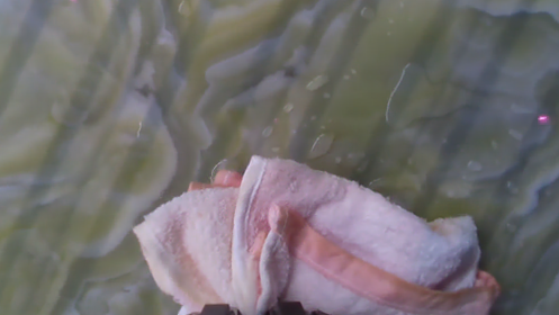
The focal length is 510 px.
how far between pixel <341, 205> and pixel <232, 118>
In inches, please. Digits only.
3.8
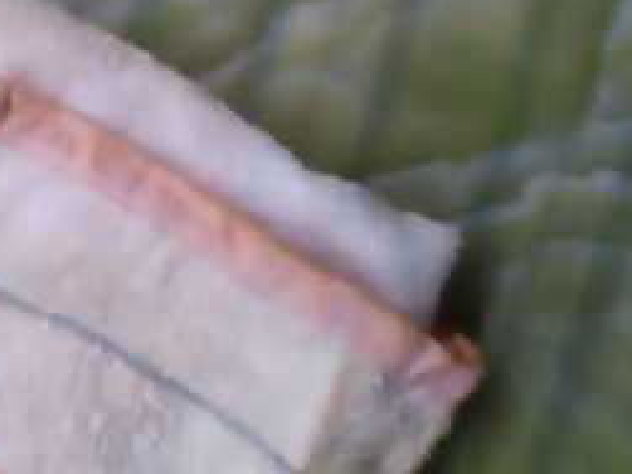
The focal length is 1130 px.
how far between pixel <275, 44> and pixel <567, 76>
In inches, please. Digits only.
3.6
